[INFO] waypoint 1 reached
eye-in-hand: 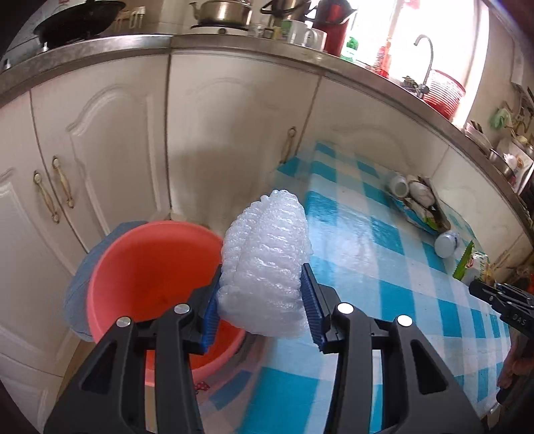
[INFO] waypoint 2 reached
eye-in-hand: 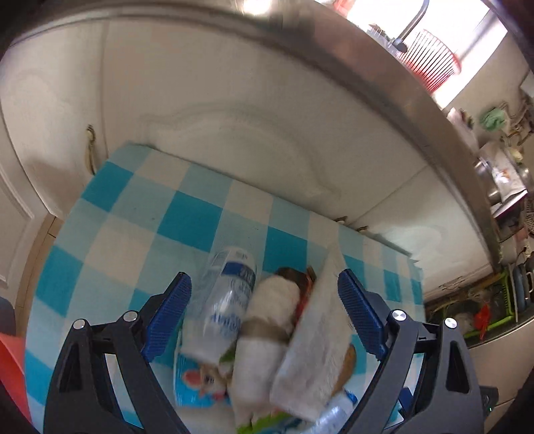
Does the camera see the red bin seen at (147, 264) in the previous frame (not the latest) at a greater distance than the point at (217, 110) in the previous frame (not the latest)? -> no
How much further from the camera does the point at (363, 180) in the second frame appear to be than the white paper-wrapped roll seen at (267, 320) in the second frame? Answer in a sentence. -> Taking the white paper-wrapped roll seen at (267, 320) in the second frame as the reference, the point at (363, 180) in the second frame is farther away by 110mm.
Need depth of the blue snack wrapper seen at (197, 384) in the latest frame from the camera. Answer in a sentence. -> The blue snack wrapper seen at (197, 384) in the latest frame sits 110mm from the camera.
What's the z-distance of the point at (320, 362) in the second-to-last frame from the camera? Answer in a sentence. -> Measured from the camera, the point at (320, 362) in the second-to-last frame is 119mm away.
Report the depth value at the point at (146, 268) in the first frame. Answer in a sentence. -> The point at (146, 268) in the first frame appears at a camera distance of 299mm.
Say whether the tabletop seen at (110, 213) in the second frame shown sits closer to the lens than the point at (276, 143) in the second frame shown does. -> yes
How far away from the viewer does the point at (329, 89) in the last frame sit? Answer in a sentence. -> The distance between the lens and the point at (329, 89) in the last frame is 150mm.
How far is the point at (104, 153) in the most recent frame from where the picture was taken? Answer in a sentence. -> The point at (104, 153) in the most recent frame sits 224mm from the camera.
